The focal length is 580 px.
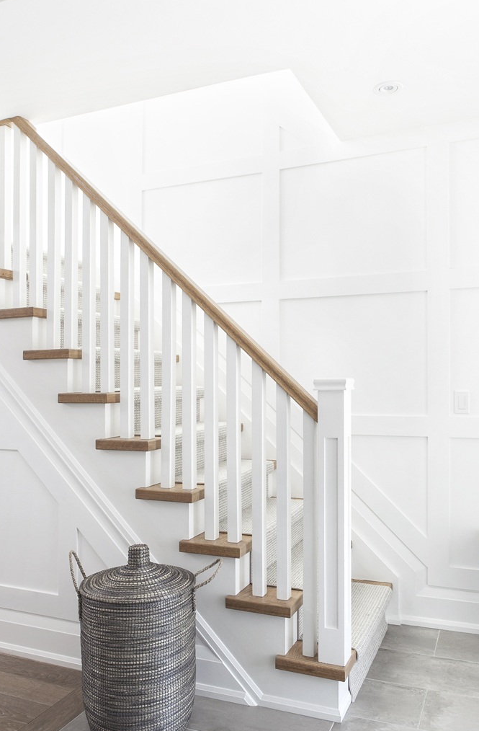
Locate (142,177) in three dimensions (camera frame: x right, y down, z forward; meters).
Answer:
(-0.61, -1.18, 3.65)

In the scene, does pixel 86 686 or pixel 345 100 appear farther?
pixel 345 100

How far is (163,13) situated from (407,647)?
2.82 m

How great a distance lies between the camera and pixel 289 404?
2176 mm

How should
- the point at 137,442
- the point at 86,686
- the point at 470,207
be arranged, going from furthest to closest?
the point at 470,207 > the point at 137,442 > the point at 86,686

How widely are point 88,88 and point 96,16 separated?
0.56 m

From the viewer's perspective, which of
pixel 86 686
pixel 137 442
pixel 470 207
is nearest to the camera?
pixel 86 686

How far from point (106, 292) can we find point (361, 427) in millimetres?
1469

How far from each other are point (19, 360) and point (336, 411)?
1.55 m

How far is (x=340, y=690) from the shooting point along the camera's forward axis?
2094 mm

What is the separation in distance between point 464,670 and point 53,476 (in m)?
1.95

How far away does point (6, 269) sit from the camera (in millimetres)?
2869

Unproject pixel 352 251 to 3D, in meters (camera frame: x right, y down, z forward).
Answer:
(0.61, -0.61, 3.12)

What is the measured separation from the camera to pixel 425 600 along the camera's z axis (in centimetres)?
293

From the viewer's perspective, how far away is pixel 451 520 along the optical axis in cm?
291

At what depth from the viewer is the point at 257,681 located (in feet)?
7.27

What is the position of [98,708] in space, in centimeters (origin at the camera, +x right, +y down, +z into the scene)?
(-47, 113, 195)

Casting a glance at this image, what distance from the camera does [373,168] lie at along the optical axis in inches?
122

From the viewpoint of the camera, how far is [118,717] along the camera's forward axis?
192 centimetres

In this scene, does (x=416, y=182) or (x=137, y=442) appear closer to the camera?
(x=137, y=442)

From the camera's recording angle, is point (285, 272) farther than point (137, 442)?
Yes

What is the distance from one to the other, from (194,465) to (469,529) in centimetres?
146

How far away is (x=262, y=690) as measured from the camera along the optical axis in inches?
86.8
